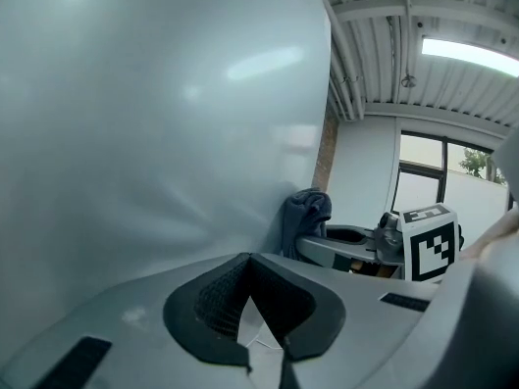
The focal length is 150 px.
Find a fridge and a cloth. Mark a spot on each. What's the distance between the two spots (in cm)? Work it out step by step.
Fridge: pixel (127, 128), depth: about 5.6 cm
Cloth: pixel (307, 217), depth: about 17.9 cm
Offset in the image plane: about 14.9 cm
Depth offset = 17.9 - 5.6 = 12.3 cm
Total distance = sqrt(offset in the image plane^2 + depth offset^2) = sqrt(14.9^2 + 12.3^2) = 19.3 cm
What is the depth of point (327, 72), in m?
0.245
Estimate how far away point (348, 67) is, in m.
1.191
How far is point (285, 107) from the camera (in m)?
0.148
